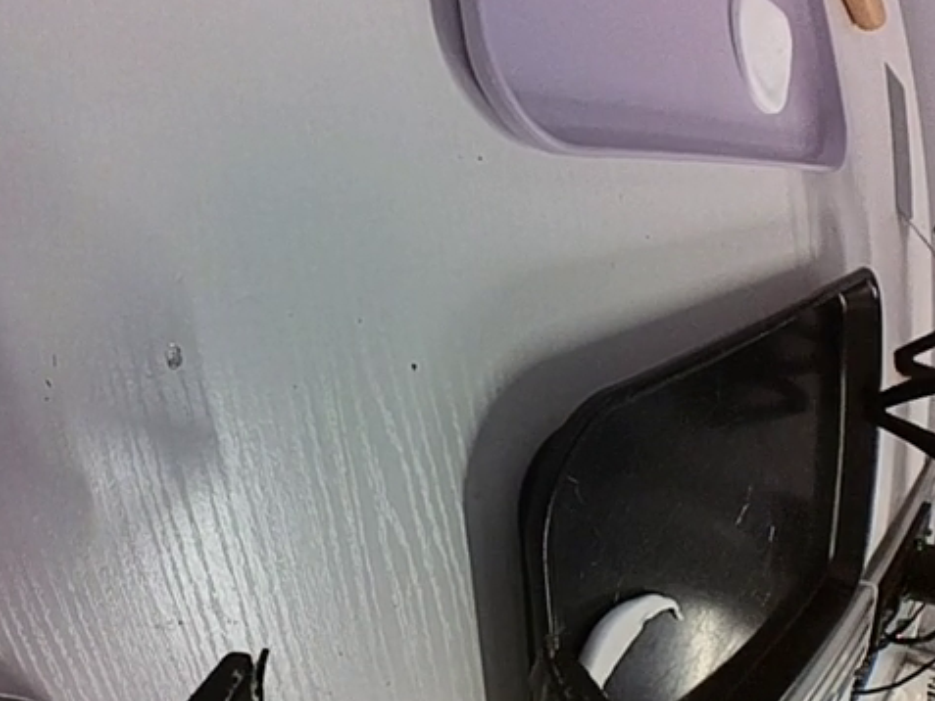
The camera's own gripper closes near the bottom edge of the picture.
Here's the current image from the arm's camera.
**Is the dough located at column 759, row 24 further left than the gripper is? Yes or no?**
No

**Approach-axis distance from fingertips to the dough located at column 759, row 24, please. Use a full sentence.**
Looking down the gripper's axis, the fingertips are behind the dough located at column 759, row 24 by 25.4 centimetres.

